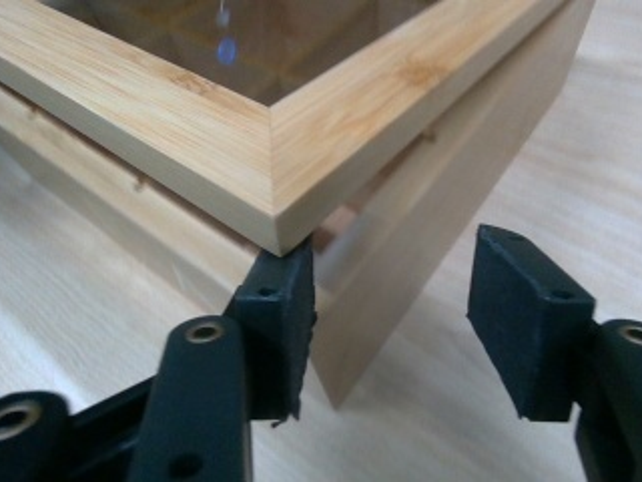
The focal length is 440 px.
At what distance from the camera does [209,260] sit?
0.372ft

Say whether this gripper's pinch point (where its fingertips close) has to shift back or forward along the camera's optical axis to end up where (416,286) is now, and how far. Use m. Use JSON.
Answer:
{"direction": "forward", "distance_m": 0.071}

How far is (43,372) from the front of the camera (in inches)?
7.78

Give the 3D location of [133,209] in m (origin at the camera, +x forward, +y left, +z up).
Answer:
(0.140, 0.058, 0.010)

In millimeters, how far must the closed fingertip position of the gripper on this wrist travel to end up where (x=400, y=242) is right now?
22

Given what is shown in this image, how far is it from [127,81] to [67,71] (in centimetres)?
2.3

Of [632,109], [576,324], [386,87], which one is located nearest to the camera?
[576,324]

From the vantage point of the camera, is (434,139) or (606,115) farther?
(606,115)

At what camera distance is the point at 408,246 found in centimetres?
14.3

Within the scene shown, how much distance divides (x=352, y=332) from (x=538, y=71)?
0.14 metres

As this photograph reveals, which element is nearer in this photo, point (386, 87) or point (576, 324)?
point (576, 324)

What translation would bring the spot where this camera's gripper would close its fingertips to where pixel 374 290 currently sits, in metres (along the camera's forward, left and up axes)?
(0.021, 0.000, -0.009)

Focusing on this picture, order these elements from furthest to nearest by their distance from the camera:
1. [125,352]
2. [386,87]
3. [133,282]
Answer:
1. [133,282]
2. [125,352]
3. [386,87]

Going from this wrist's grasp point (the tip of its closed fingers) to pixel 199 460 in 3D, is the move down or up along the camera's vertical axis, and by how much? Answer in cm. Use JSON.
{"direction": "down", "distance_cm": 1.7}

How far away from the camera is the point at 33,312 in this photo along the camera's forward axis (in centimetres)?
21.6

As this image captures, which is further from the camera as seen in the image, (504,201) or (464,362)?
(504,201)

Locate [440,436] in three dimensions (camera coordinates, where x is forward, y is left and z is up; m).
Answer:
(0.159, -0.044, -0.073)

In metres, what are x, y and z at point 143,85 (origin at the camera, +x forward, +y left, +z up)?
(0.113, 0.045, 0.039)

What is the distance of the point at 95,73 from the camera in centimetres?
12.2

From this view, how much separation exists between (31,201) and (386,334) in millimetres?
217

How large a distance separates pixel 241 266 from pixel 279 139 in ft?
0.10

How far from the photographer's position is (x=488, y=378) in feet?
0.55

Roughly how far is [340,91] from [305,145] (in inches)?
0.76

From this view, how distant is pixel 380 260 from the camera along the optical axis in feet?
0.40

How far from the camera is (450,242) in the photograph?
0.20 metres

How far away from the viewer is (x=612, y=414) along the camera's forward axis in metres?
0.06

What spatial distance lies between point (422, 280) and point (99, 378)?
0.14m
